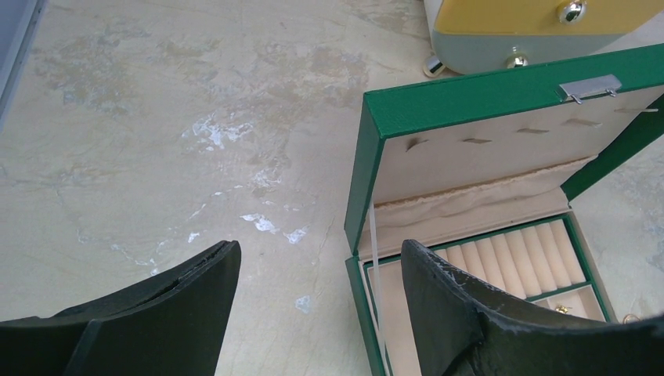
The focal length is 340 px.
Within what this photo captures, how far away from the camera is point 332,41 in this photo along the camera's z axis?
42.6 cm

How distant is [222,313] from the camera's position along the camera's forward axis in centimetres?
12.5

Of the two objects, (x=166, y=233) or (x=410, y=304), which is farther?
(x=166, y=233)

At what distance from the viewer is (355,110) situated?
0.40 metres

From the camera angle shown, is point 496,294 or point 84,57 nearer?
point 496,294

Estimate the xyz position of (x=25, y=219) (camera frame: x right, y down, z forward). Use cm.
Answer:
(-31.5, 2.9, 33.6)

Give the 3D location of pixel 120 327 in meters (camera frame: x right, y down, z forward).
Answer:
(-0.043, 0.027, 0.066)

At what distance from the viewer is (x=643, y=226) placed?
0.40 meters

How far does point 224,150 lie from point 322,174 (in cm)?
11.2

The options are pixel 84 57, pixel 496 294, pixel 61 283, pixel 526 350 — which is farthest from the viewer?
pixel 84 57

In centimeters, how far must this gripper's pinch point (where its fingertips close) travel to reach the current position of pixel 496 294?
7.9

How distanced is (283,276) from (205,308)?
0.24 meters

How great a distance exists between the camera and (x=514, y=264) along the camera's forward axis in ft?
1.04

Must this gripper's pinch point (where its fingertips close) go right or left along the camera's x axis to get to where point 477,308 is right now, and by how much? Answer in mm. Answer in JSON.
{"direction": "right", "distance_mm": 39}

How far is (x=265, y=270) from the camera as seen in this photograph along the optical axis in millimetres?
345

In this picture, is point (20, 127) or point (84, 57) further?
point (84, 57)

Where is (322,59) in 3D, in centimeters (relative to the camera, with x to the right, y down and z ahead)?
(-1.8, -16.5, 41.8)

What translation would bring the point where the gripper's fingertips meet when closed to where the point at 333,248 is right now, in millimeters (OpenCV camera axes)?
(4, 36, 209)

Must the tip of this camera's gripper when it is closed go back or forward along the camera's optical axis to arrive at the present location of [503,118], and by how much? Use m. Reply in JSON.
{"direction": "forward", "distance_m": 0.052}

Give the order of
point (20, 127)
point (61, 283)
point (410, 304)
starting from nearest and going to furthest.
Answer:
point (410, 304) < point (61, 283) < point (20, 127)

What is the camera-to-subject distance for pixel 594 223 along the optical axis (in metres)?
0.40

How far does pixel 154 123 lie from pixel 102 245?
14.0 centimetres

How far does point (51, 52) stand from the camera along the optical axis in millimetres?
387

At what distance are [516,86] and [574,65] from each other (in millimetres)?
37

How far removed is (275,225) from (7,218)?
267mm

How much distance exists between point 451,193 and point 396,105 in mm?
135

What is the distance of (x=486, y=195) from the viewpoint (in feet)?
0.95
